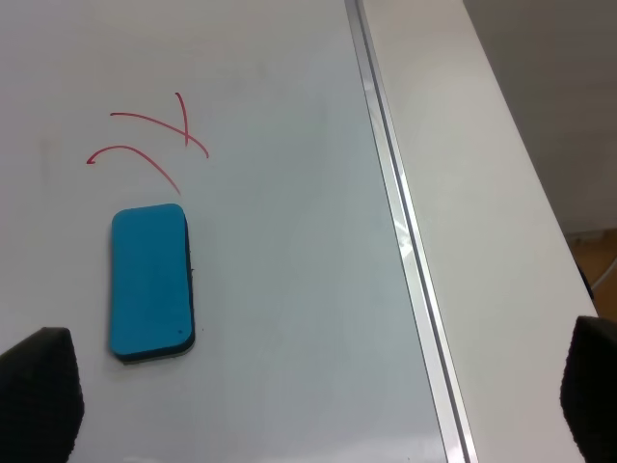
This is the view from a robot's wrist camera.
Give the straight-line distance between the eraser and the tool tip. -> From the fingertips, the distance to the eraser comes to 298 mm.
Which way should I jog the tool to line it up with the notes, left or right? -> The notes is positioned to the gripper's left.
how far forward must the claw go to be level with the notes -> The approach-axis offset between the TCP and the notes is 427 mm.
